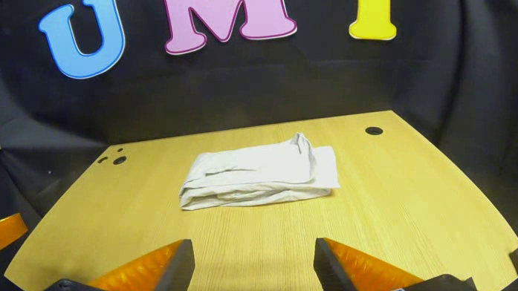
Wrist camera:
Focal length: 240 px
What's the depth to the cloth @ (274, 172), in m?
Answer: Approximately 0.491 m.
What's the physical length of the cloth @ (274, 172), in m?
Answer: I'd guess 0.344 m.
